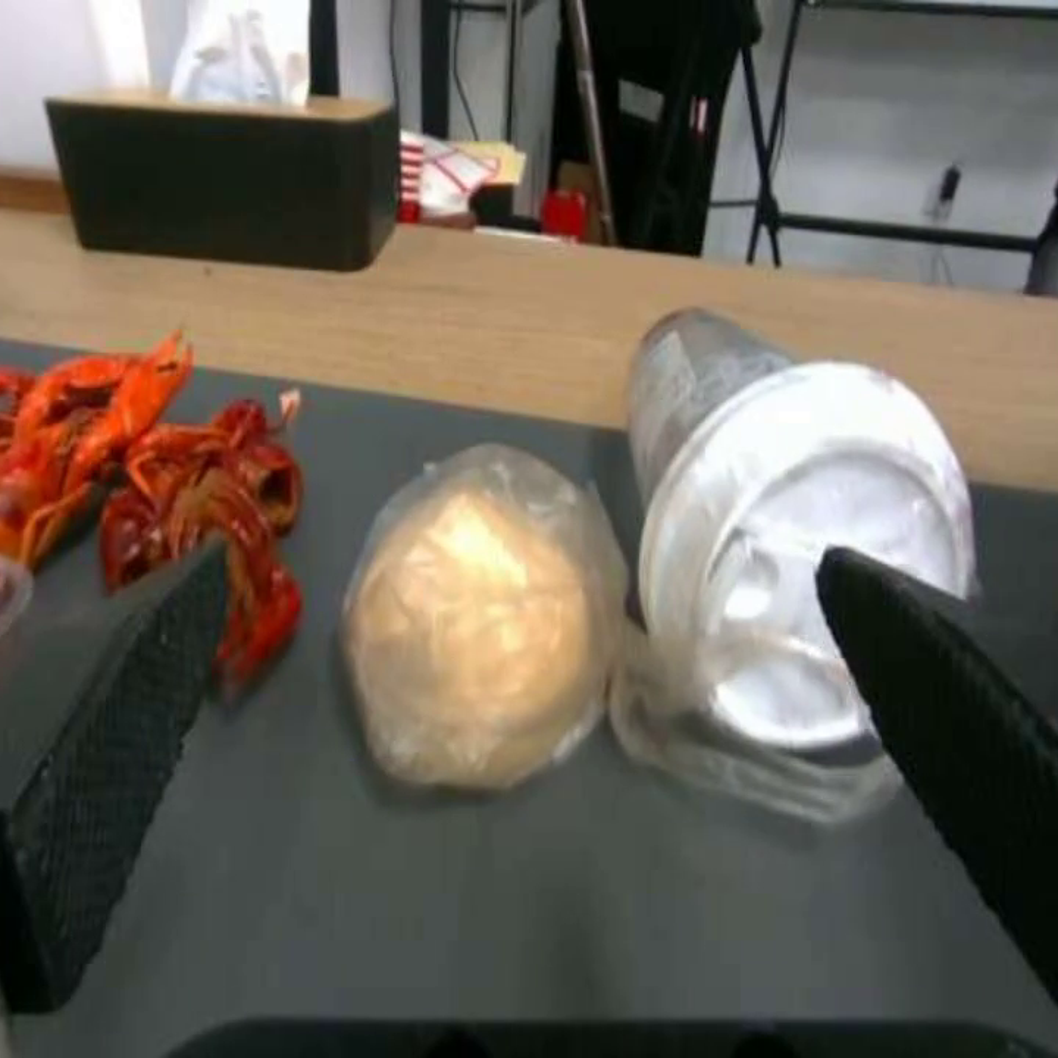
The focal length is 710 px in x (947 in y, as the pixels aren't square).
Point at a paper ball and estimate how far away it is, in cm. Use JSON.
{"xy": [481, 616], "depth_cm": 20.1}
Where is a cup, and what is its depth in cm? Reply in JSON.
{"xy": [782, 516], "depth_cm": 18.3}
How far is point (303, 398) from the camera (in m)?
0.374
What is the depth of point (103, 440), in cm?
27.8
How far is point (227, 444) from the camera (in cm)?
30.0
